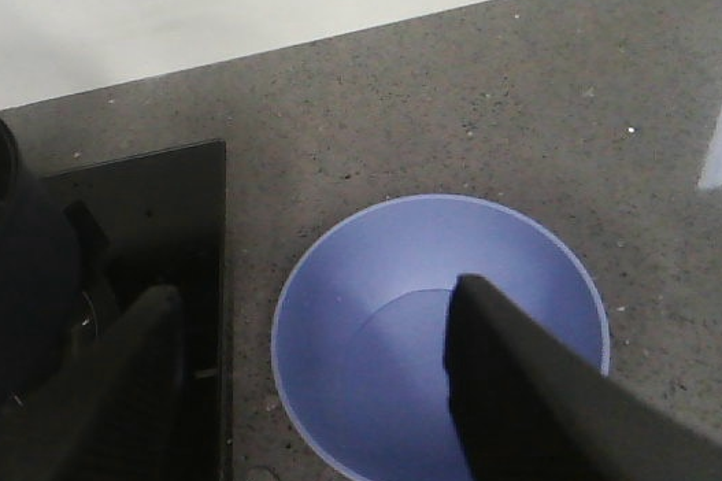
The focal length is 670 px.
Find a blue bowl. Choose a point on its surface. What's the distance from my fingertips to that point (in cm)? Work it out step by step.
Where the fingertips would meet: at (321, 328), depth ≈ 11.7 cm
Blue bowl: at (359, 328), depth ≈ 37.0 cm
Ahead = object depth − fingertip depth = 37.0 − 11.7 = 25.3 cm
Right of the fingertips ≈ 2.2 cm
Down from the fingertips ≈ 6.9 cm
Total distance = √(ahead² + right² + down²) = √(25.3² + 2.2² + 6.9²) = 26.3 cm
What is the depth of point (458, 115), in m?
0.489
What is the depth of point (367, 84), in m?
0.531
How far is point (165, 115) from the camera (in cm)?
55.5
